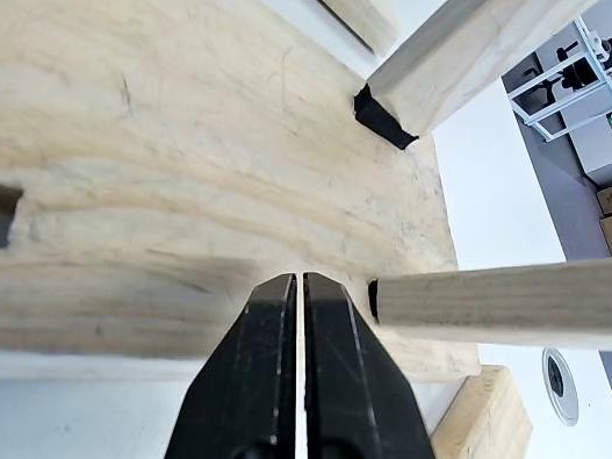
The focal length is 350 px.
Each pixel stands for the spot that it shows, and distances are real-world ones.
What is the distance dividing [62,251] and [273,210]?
6.3 cm

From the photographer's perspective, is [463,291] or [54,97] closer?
[54,97]

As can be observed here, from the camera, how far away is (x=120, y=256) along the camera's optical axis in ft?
0.294

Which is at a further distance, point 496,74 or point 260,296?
point 496,74

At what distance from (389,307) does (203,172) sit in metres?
0.087

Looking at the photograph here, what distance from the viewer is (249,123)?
0.132 metres

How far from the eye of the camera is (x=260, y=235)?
117 millimetres

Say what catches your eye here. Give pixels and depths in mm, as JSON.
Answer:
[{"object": "white table", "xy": [54, 449], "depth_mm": 78}, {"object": "seat board", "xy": [110, 100], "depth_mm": 104}]

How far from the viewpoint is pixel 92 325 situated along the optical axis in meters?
0.082

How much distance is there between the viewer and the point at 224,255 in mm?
106

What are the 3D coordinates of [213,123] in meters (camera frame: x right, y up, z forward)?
(-0.031, 0.035, 0.122)

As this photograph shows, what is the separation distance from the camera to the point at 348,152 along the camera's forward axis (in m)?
0.169

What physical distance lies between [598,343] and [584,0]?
0.137 meters

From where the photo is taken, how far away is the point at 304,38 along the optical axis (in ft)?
0.587

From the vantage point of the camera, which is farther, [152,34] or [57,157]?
[152,34]

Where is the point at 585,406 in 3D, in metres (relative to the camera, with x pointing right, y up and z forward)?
(0.234, -0.147, 0.283)

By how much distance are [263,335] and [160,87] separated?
3.45 inches

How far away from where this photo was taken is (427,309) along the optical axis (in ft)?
0.435
